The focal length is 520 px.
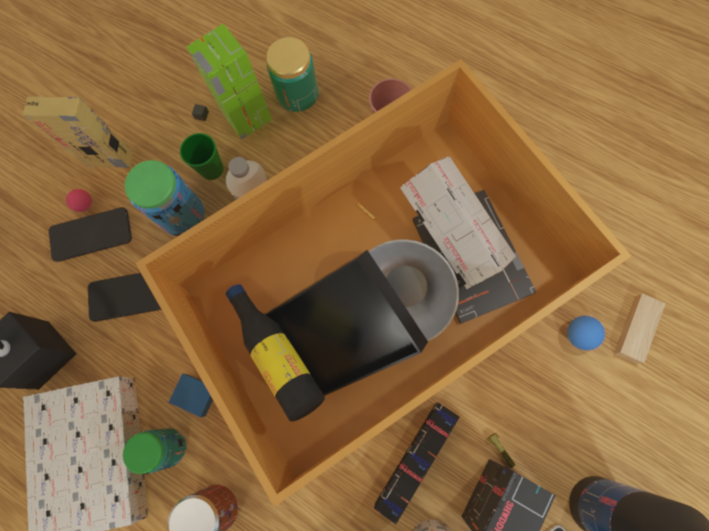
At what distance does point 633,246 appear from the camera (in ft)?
3.021

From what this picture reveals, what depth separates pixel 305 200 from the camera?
3.023 ft

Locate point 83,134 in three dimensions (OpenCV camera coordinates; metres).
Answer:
(-0.461, -0.223, 0.886)

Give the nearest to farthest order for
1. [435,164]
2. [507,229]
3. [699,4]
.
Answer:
[435,164], [507,229], [699,4]

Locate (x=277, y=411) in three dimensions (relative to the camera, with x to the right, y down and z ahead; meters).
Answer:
(-0.129, 0.244, 0.876)

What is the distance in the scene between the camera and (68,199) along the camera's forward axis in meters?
0.955

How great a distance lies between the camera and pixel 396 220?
0.952m

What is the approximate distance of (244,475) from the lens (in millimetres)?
855

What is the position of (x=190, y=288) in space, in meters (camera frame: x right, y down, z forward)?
(-0.295, 0.041, 0.938)

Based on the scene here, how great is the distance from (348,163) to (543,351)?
45.9cm

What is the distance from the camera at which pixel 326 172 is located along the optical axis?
876 mm

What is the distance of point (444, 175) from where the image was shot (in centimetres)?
82.7

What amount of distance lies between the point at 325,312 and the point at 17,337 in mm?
487

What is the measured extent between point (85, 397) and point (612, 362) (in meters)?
0.863

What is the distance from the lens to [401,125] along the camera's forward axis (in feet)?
2.925

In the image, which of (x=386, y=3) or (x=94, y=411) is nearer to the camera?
(x=94, y=411)

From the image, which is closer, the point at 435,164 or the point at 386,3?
the point at 435,164

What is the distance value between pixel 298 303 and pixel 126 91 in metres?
0.601

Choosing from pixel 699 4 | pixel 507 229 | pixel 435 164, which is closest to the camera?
pixel 435 164

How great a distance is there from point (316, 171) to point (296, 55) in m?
0.227

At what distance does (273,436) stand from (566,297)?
50.9cm

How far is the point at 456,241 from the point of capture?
2.740ft

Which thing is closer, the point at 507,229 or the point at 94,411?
the point at 94,411
